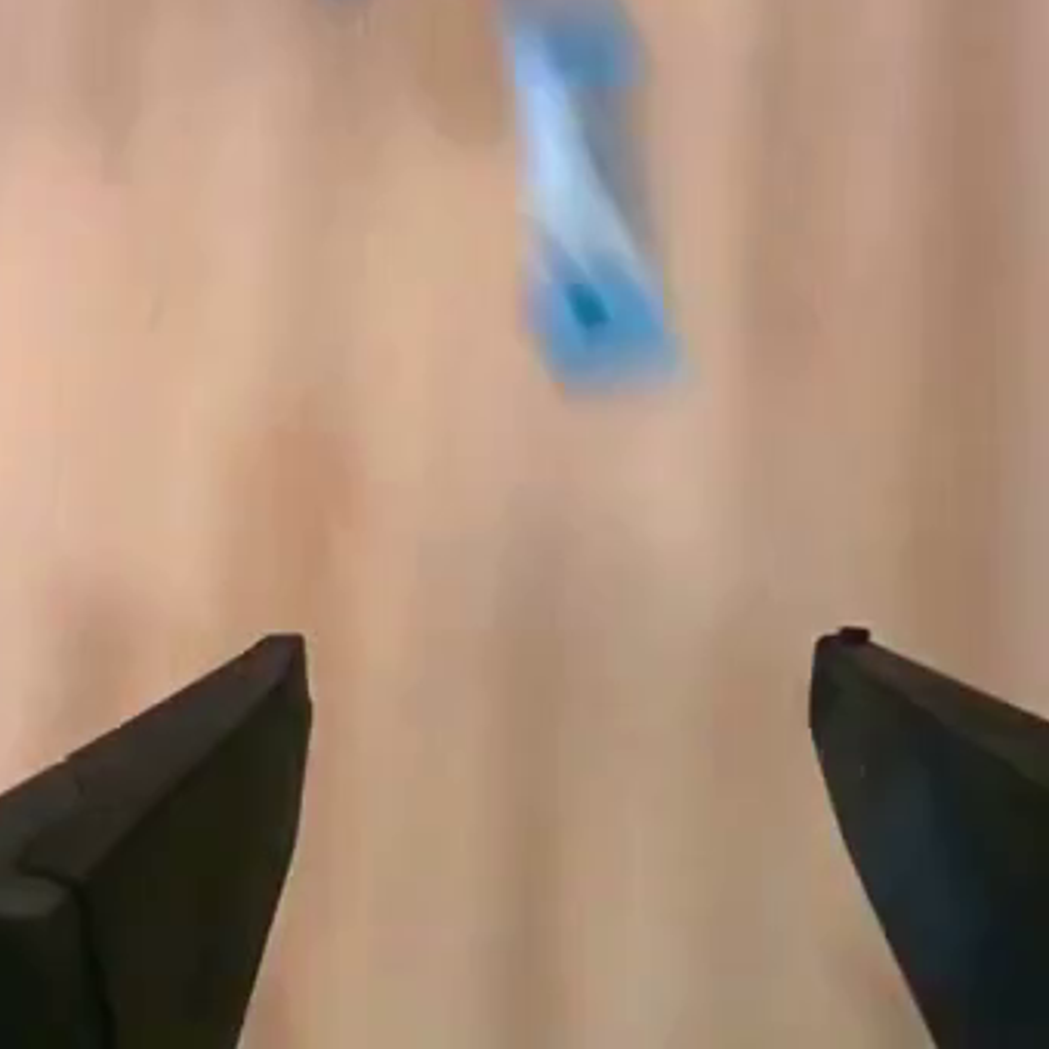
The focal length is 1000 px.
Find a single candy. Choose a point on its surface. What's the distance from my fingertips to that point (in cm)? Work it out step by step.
Where the fingertips would meet: pixel (567, 679), depth ≈ 11.0 cm
Single candy: pixel (578, 202), depth ≈ 25.7 cm
Ahead = object depth - fingertip depth = 25.7 - 11.0 = 14.7 cm
Right of the fingertips ≈ 1.7 cm
Down from the fingertips ≈ -9.7 cm
Distance = √(ahead² + right² + down²) = √(14.7² + 1.7² + (-9.7)²) = 17.7 cm
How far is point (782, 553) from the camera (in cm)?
24.8
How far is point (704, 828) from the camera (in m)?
0.247
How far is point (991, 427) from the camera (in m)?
0.245
